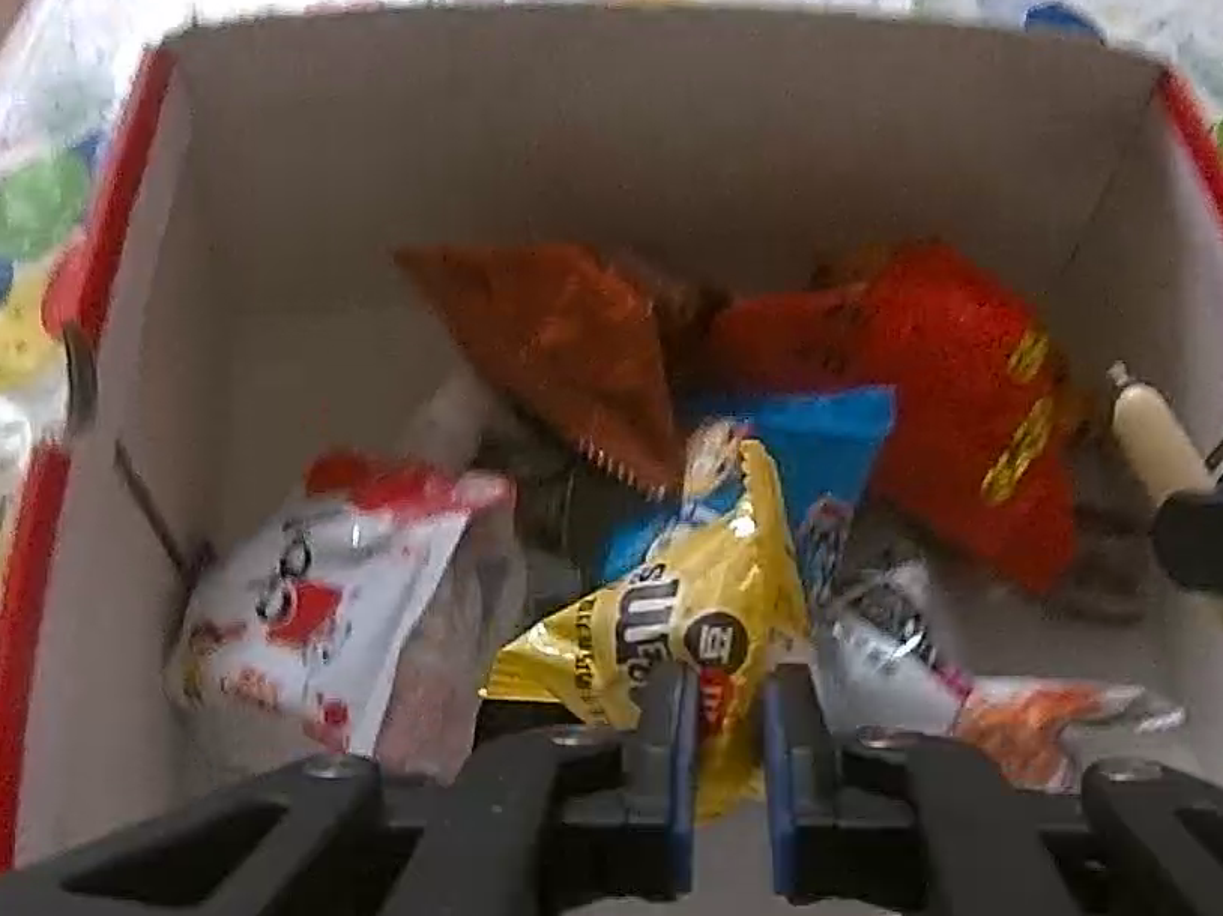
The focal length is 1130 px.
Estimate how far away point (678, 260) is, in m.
0.335
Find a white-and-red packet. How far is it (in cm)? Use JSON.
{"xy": [323, 605], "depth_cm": 22.9}
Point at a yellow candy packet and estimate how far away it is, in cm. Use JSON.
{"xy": [676, 628], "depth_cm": 15.1}
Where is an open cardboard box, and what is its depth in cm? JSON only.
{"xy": [655, 108], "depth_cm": 29.1}
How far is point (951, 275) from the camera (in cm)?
28.9
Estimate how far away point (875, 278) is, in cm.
28.4
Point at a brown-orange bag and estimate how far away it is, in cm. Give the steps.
Position in the image: (559, 340)
Edge pixels: (511, 407), (618, 261)
Apparent size = √((618 - 511)² + (407 - 261)²) = 181 px
Actual size ≈ 4.3 cm
Distance from the camera = focal length × actual size / apparent size = 1130 × 4.3 / 181 = 26.8 cm
